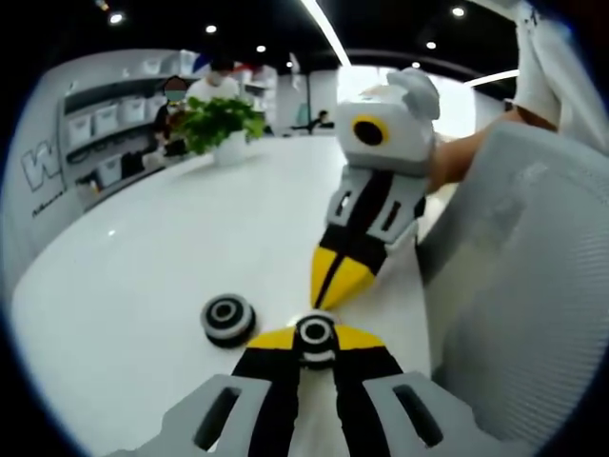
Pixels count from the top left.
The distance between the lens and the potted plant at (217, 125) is fifty-eight centimetres.
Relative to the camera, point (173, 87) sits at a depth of one hundred fifty-two centimetres.
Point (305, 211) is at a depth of thirty-two centimetres.
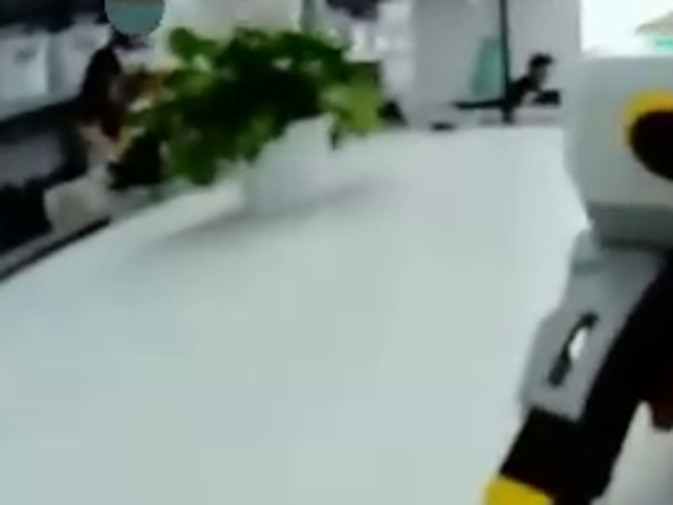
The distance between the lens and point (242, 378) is thirty-three centimetres.
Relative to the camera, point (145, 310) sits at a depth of fifty-one centimetres.
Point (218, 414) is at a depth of twenty-nine centimetres.
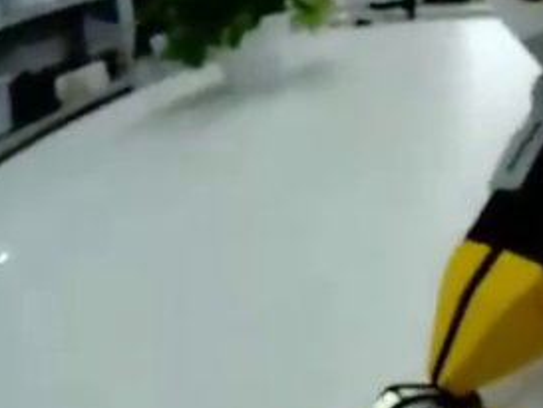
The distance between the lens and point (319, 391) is sixteen centimetres.
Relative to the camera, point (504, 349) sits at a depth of ten centimetres.
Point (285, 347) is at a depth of nineteen centimetres.
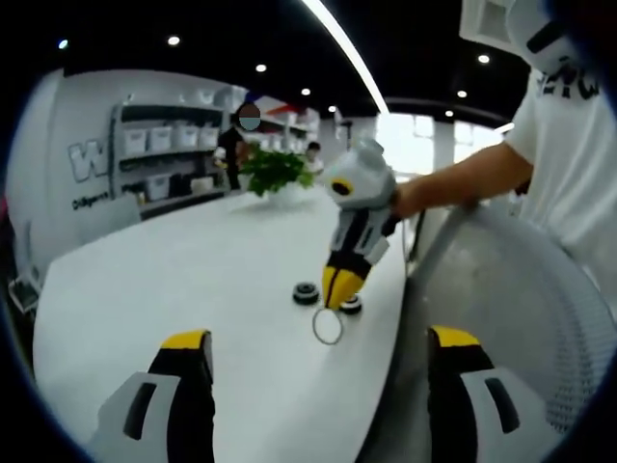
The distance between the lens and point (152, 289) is thirty-one centimetres.
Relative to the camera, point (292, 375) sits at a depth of nineteen centimetres.
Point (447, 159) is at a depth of four hundred seven centimetres.
